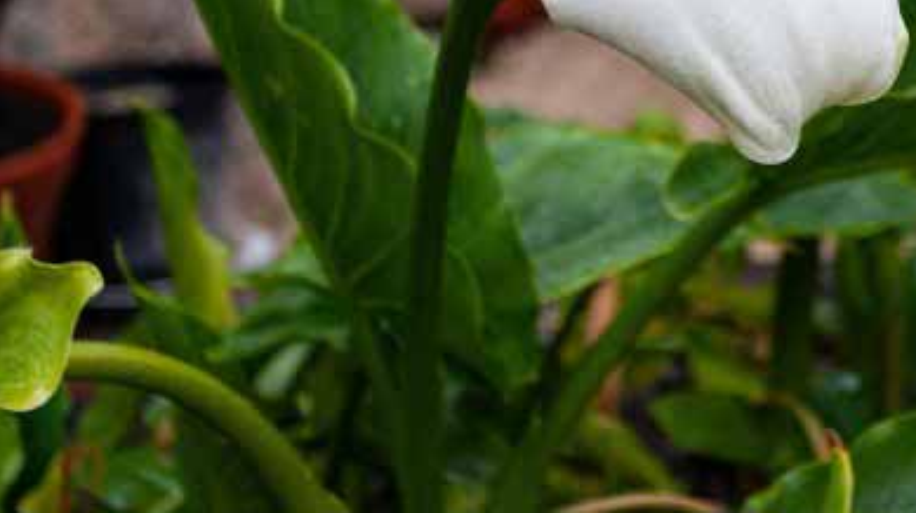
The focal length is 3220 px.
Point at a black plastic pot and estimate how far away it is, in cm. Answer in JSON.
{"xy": [128, 168], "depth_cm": 150.7}
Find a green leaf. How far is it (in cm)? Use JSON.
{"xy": [309, 52], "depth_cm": 76.0}
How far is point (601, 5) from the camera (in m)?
0.606
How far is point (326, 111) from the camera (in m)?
0.768
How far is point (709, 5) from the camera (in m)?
0.611
